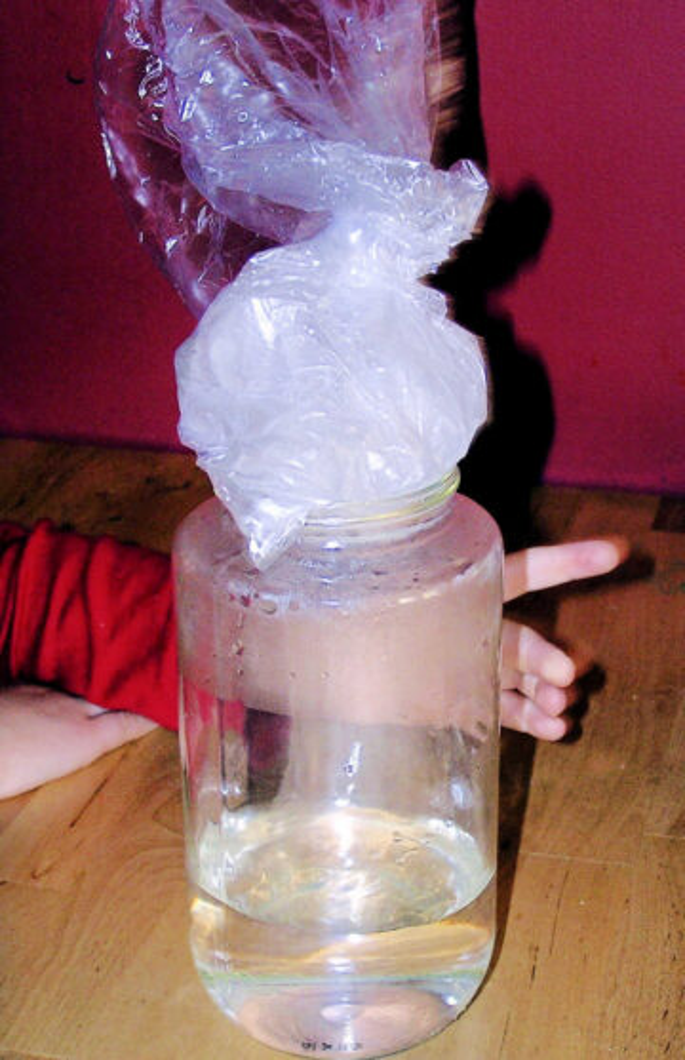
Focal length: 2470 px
> I'm wondering how far the spot at pixel (52, 200) is from the clear glass jar at pixel (341, 767). Answer in mm.
522 mm or so.
> How far is the spot at pixel (413, 109) to the spot at pixel (611, 413), in mm?
approx 482 mm
> Give me the depth of the clear glass jar at pixel (341, 767). Answer in mm.
874 mm, roughly.
> The spot at pixel (52, 200) or the spot at pixel (413, 109), which one's closer?
The spot at pixel (413, 109) is closer to the camera.
> For this image, is the spot at pixel (347, 577) less than 400 mm away from the camera? Return a boolean.
false
> From where this photo was taken, how far away is the spot at pixel (611, 413), in mm?
It's about 1252 mm away.
